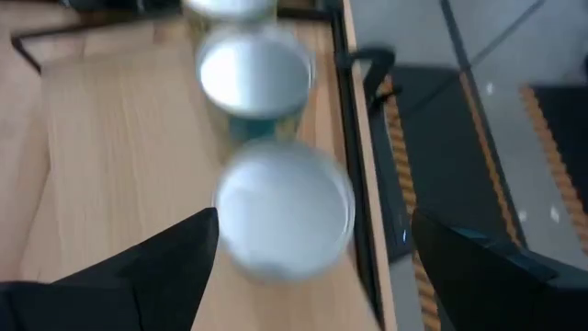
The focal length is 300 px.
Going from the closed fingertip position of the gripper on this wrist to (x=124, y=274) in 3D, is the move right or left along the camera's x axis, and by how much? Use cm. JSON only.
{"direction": "left", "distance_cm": 4.4}

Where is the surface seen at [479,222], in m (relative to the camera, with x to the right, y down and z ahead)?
(0.859, 0.251, 1.342)

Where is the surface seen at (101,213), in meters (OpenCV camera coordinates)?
(-0.142, 0.035, 0.222)

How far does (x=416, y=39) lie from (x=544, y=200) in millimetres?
1085

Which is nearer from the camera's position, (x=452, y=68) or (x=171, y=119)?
(x=171, y=119)

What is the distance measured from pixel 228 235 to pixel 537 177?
6.095 feet

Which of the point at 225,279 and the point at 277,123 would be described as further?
the point at 225,279

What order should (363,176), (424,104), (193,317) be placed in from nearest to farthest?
(193,317) → (363,176) → (424,104)

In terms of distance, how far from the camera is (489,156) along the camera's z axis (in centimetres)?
148.3

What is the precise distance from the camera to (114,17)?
47.1 cm

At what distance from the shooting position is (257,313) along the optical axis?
8.25 inches

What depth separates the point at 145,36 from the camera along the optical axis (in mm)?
470

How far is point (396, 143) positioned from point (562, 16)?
1743 mm

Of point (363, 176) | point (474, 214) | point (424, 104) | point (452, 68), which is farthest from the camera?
point (452, 68)

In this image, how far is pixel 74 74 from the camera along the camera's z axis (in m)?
0.262

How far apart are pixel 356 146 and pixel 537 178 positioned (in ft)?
5.129

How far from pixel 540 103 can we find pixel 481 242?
2.156m

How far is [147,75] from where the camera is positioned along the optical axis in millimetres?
270

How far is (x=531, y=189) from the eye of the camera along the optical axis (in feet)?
4.769

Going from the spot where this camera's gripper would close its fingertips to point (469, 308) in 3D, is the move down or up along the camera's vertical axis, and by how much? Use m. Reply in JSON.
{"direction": "down", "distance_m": 0.019}

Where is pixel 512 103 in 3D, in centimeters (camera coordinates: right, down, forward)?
(124.6, -35.7, 165.3)

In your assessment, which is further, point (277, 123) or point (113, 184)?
point (113, 184)

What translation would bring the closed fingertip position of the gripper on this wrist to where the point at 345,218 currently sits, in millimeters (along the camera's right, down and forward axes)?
(15, 5, 29)

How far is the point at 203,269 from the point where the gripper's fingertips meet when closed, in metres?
0.044

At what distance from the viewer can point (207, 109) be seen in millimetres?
264

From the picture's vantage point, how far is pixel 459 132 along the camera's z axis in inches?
59.49

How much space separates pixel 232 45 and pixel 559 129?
83.03 inches
